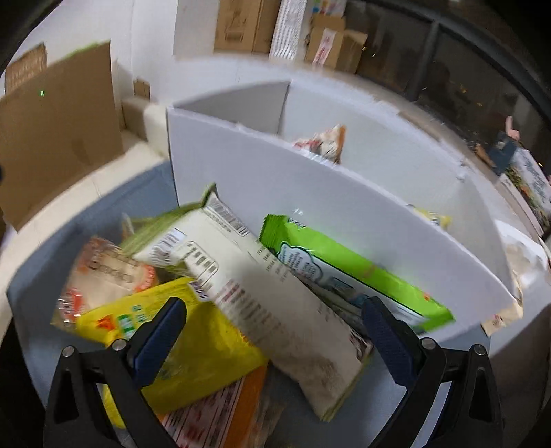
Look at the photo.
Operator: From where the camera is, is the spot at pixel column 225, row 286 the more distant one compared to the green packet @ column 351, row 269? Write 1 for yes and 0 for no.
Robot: 0
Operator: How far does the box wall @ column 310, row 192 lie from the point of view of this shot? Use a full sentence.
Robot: The box wall @ column 310, row 192 lies at roughly 4.4 inches from the camera.
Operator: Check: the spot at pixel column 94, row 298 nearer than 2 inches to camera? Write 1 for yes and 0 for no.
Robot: 0
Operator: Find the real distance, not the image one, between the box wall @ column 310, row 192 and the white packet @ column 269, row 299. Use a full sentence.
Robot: As the crow flies, the box wall @ column 310, row 192 to the white packet @ column 269, row 299 is 2.4 inches.
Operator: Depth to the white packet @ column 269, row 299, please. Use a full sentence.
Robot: In camera coordinates, the white packet @ column 269, row 299 has a depth of 4.2 inches.
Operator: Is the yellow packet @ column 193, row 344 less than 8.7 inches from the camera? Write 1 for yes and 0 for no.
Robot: 1
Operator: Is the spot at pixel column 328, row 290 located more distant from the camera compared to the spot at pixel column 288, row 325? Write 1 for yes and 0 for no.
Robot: 1
